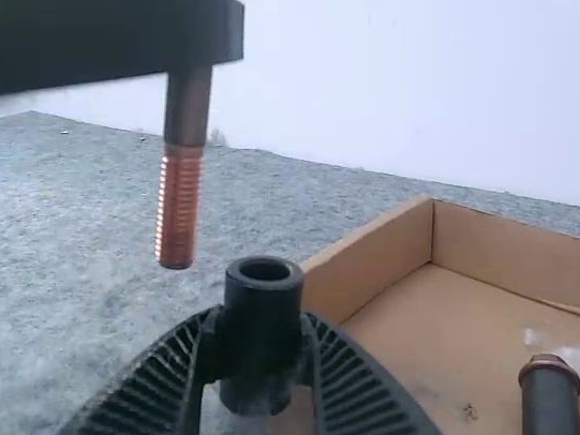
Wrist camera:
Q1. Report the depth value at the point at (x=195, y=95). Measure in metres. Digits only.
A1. 0.10

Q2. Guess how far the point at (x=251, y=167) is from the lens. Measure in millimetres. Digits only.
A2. 436

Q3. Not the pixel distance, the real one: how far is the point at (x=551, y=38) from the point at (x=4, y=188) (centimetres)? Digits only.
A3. 43

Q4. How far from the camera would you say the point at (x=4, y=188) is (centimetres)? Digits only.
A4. 39

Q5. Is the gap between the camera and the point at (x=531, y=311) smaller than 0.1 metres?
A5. No.

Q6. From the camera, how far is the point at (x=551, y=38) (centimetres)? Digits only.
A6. 33

